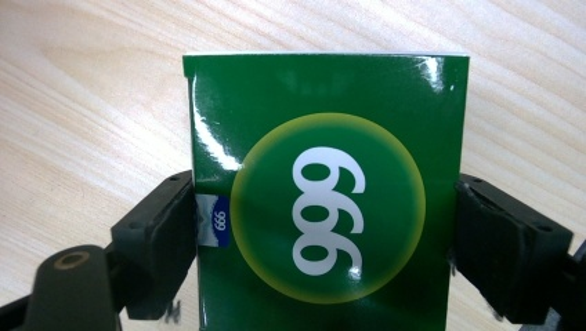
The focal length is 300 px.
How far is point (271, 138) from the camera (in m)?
0.074
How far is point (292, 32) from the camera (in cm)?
14.8
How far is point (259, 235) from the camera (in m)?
0.078
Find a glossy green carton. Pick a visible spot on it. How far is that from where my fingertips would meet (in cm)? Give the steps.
Where the fingertips would meet: at (316, 182), depth ≈ 11.2 cm
Glossy green carton: at (328, 128), depth ≈ 7.4 cm
Forward = object depth − fingertip depth = 7.4 − 11.2 = -3.8 cm
Right of the fingertips ≈ 0.0 cm
Down from the fingertips ≈ -1.5 cm
Total distance = √(forward² + right² + down²) = √((-3.8)² + 0.0² + (-1.5)²) = 4.1 cm
